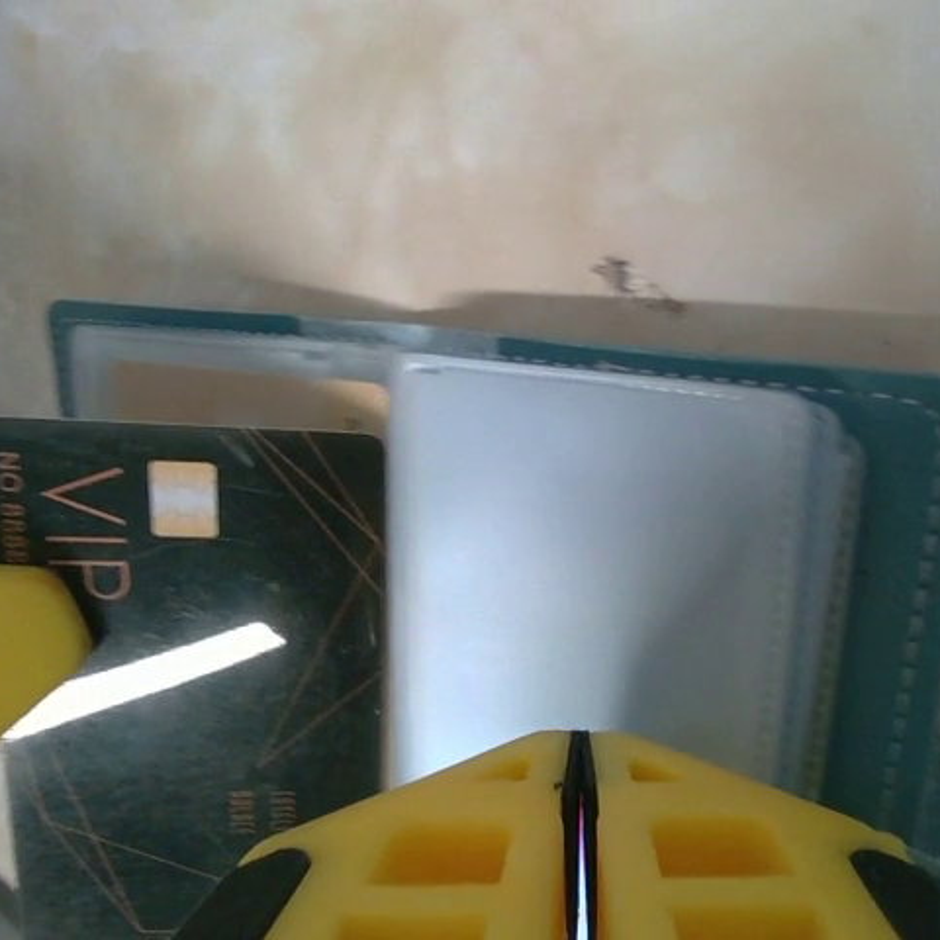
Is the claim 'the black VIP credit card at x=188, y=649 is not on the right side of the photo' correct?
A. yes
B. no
A
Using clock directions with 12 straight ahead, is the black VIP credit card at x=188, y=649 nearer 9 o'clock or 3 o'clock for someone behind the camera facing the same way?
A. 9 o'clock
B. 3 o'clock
A
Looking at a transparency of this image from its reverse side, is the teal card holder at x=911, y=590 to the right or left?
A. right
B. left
B
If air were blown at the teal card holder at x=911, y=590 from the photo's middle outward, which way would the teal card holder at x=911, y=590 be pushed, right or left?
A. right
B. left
A
